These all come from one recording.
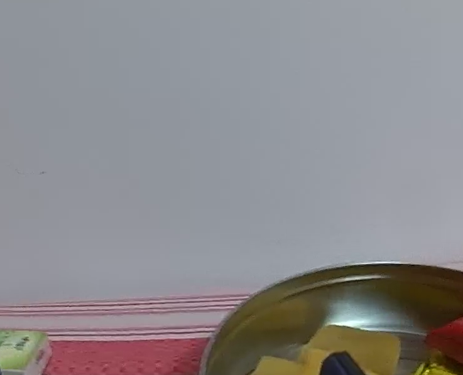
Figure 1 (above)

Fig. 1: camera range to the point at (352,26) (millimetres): 373
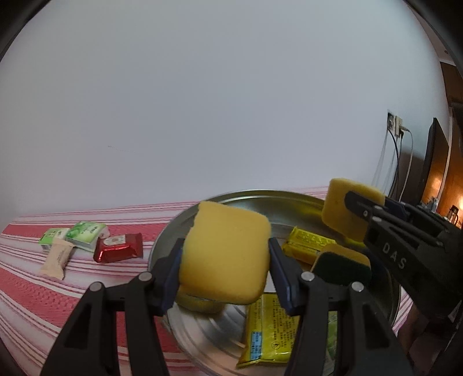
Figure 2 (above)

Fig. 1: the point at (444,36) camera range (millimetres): 397
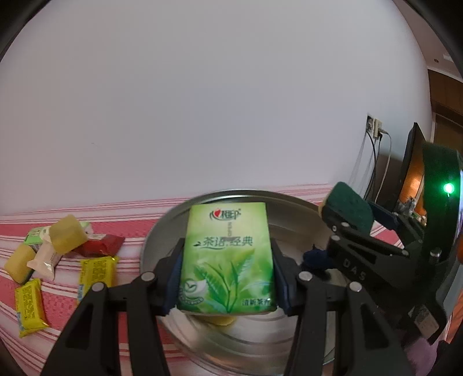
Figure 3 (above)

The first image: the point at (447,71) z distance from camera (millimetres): 409
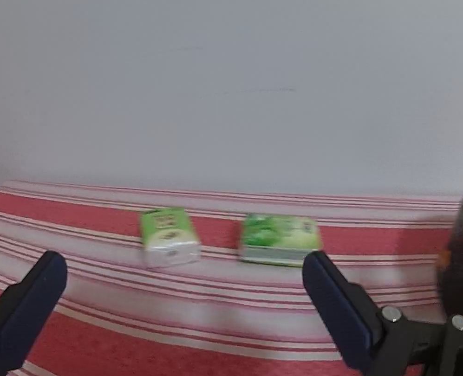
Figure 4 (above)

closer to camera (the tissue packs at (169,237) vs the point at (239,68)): tissue packs at (169,237)
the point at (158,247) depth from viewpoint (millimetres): 242
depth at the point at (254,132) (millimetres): 376
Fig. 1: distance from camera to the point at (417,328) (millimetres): 288
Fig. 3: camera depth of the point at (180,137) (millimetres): 323
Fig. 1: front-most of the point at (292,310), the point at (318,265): point at (292,310)
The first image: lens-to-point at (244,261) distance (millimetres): 416
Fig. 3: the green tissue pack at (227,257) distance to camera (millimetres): 91
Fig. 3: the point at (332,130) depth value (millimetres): 474
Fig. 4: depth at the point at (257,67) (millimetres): 333
